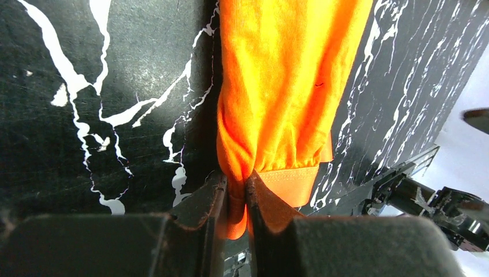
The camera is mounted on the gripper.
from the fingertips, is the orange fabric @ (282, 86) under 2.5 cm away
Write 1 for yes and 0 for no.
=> 0
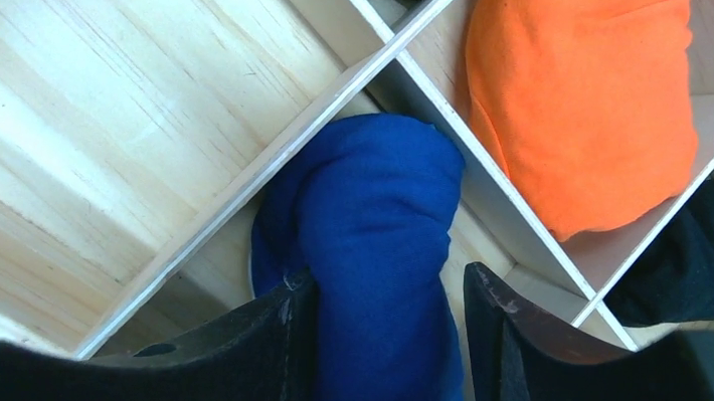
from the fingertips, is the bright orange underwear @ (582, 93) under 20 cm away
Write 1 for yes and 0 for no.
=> 1
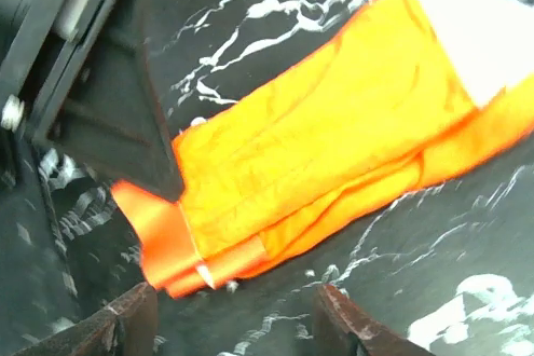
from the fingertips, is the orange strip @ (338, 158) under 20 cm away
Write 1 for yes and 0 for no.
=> 1
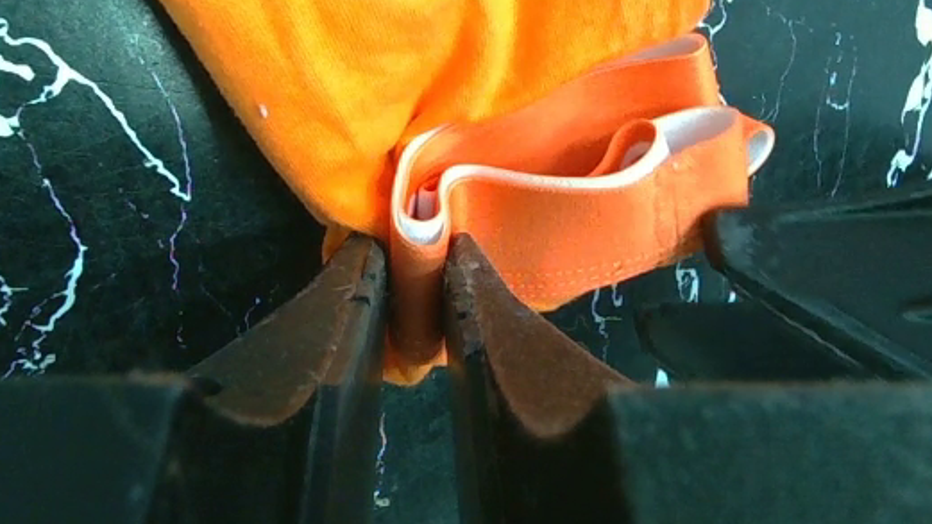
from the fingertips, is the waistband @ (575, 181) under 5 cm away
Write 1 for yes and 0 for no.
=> 1
